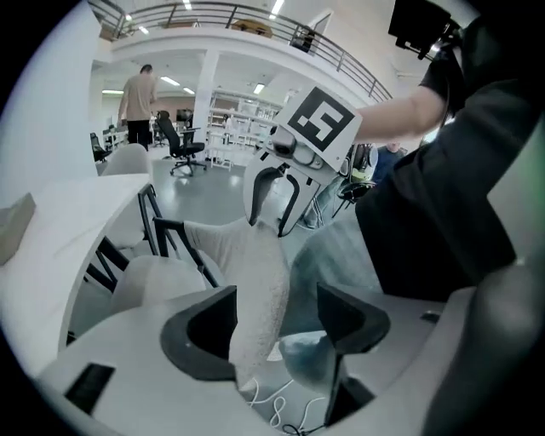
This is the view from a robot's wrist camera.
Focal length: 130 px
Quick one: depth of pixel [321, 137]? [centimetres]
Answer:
12.0 centimetres.
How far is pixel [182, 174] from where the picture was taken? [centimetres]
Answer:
171.3 centimetres.
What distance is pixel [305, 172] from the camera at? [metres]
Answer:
0.165 metres.
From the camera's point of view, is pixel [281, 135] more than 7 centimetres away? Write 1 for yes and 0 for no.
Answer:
1
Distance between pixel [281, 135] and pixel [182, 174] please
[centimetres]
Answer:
227.3 centimetres.
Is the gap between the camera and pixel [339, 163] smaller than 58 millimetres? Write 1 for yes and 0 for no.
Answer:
0
